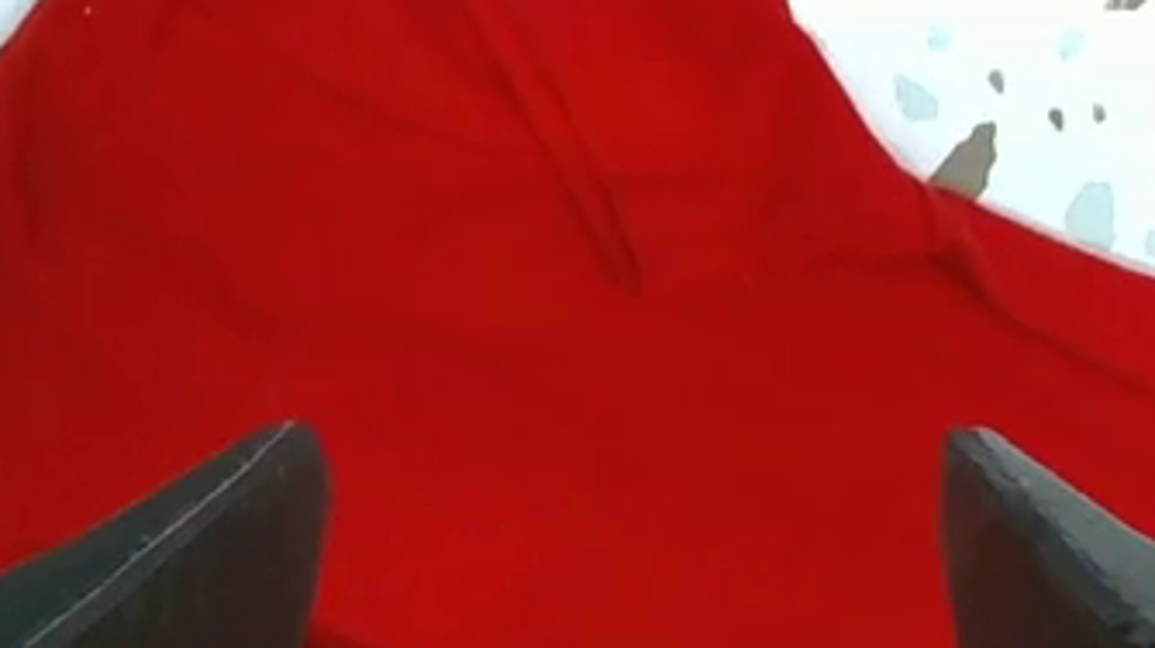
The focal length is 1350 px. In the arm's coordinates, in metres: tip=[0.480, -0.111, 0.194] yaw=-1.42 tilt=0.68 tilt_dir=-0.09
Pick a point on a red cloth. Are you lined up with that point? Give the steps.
Red cloth: at (429, 139)
Spot straight below the gripper: (513, 199)
Offset right in the picture ≈ -0.019 m
Offset up in the picture ≈ 0.014 m
Picture right, in the arm's axes = (cos(yaw), sin(yaw)) = (cos(-1.42), sin(-1.42)) = (0.150, -0.989)
Picture up, in the arm's axes = (-sin(yaw), cos(yaw)) = (0.989, 0.150)
Move = offset right * picture right + offset up * picture up = -0.019 * (0.150, -0.989) + 0.014 * (0.989, 0.150) = (0.011, 0.021) m
Goal = tip + move = (0.480, -0.111) + (0.011, 0.021) = (0.491, -0.090) m
Length of the move = sqrt(0.011^2 + 0.021^2) = 0.024 m
Lined up (within 0.02 m)? 0.024 >= 0.02, so no
